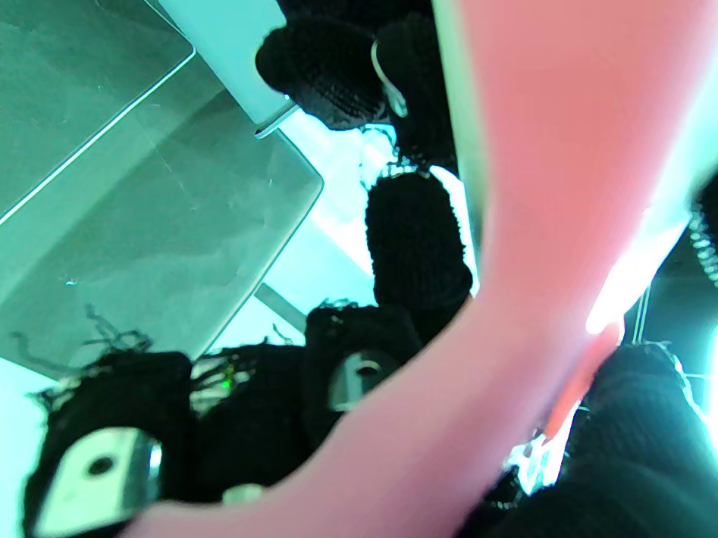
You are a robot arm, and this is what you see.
- whats closer to the camera the spot at pixel column 316, row 83 or the spot at pixel column 62, row 192
- the spot at pixel column 316, row 83
- how far between the spot at pixel column 262, row 142 and the spot at pixel column 215, row 306
- roughly 0.207 m
- Checking: how far is the spot at pixel column 152, row 124 from the spot at pixel column 316, row 83?
- roughly 0.436 m
- What is the depth value of the spot at pixel column 262, row 142?
- roughly 0.517 m
